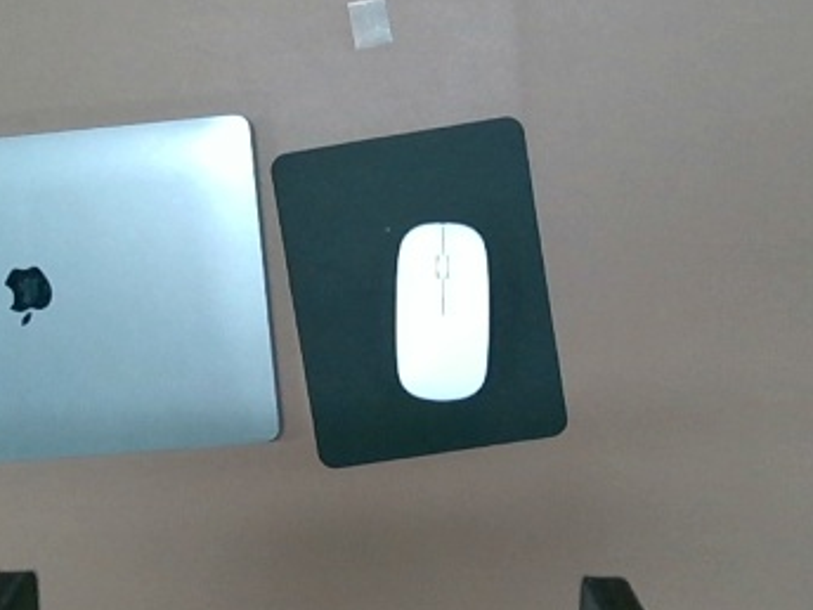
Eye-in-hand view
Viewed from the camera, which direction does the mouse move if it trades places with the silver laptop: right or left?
left
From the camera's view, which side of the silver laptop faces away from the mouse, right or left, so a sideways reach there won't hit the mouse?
left
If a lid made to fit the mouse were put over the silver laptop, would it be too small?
yes
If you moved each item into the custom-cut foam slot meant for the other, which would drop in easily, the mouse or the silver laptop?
the mouse
